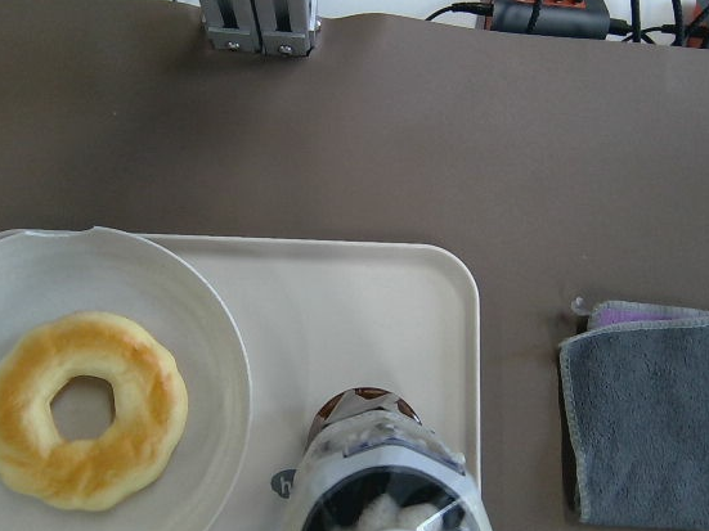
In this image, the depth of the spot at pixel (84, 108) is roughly 37.5 centimeters.
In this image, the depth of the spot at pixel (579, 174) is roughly 37.8 centimeters.
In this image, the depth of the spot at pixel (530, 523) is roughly 34.2 centimeters.
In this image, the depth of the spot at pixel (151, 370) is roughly 31.7 centimeters.
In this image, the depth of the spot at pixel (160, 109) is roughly 37.6 centimeters.
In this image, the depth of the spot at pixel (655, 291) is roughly 36.7 centimeters.
